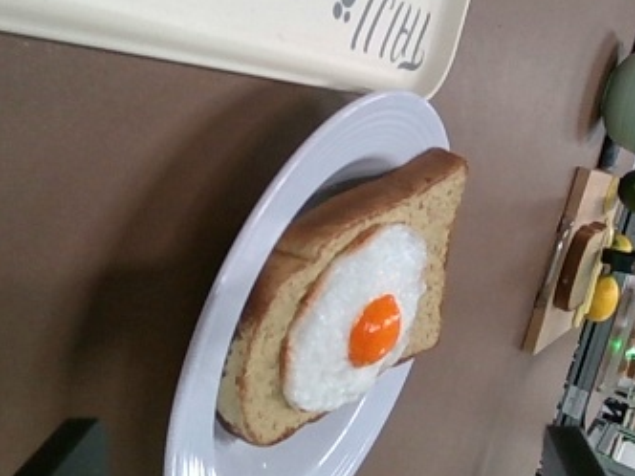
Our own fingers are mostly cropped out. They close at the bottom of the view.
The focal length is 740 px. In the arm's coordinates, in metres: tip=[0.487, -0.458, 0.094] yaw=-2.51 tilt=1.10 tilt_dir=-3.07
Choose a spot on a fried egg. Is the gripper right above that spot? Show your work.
Fried egg: pixel (350, 331)
Going straight down, the gripper lands at: (20, 311)
Offset right in the image ≈ 0.109 m
Offset up in the image ≈ -0.082 m
Image right, in the arm's axes = (cos(yaw), sin(yaw)) = (cos(-2.51), sin(-2.51)) = (-0.807, -0.590)
Image up, in the arm's axes = (-sin(yaw), cos(yaw)) = (0.590, -0.807)
Move = offset right · image right + offset up · image up = 0.109 · (-0.807, -0.590) + (-0.082) · (0.590, -0.807) = (-0.136, 0.002) m
Target = tip + move = (0.487, -0.458) + (-0.136, 0.002) = (0.351, -0.456) m
Distance to move = √((-0.136)² + 0.002²) = 0.136 m
Lined up (within 0.02 m)? 0.136 ≥ 0.02, so no
